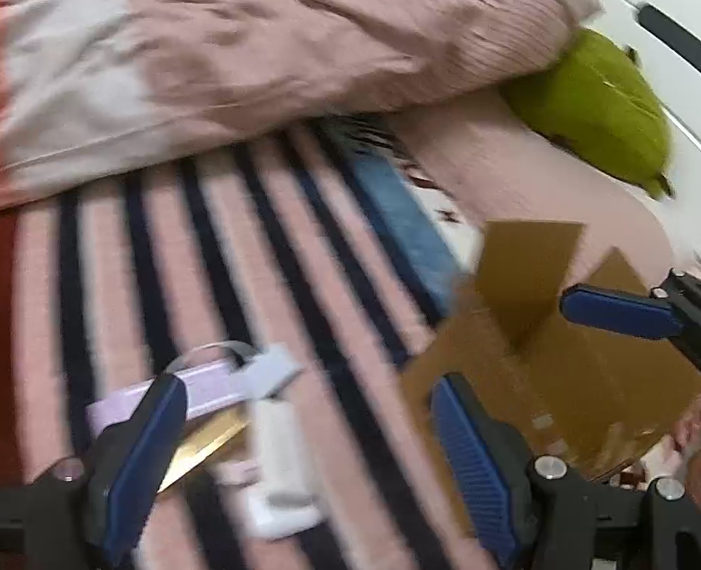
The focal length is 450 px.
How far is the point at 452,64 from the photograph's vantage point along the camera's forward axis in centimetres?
54.9

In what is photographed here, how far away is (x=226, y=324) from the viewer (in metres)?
0.363

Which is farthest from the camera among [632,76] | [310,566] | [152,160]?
[632,76]

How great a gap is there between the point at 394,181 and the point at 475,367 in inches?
14.58

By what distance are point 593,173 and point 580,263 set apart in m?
0.250

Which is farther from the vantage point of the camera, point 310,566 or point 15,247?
point 15,247

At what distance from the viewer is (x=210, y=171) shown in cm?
48.2

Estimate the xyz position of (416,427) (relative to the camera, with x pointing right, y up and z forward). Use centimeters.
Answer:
(5.6, -11.9, 35.8)

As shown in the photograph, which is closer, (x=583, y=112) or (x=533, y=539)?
(x=533, y=539)

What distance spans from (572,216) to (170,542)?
21.69 inches

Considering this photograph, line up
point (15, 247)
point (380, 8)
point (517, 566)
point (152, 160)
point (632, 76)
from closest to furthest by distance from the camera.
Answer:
point (517, 566)
point (15, 247)
point (152, 160)
point (380, 8)
point (632, 76)

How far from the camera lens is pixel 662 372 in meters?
0.288

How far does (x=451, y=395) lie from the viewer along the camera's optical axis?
0.362 feet

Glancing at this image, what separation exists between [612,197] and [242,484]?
62.2cm

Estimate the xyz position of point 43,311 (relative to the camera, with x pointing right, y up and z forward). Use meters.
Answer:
(-0.249, -0.025, 0.300)

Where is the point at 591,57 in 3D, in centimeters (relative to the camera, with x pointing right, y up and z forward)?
(41.7, 37.4, 60.0)

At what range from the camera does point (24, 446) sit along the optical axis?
9.06 inches

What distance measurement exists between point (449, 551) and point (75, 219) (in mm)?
446

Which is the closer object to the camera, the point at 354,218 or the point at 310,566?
the point at 310,566

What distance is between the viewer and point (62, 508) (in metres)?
0.060

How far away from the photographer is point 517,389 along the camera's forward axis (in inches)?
8.49

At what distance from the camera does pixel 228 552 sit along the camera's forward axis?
24.9cm

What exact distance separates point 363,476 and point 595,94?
0.656 meters
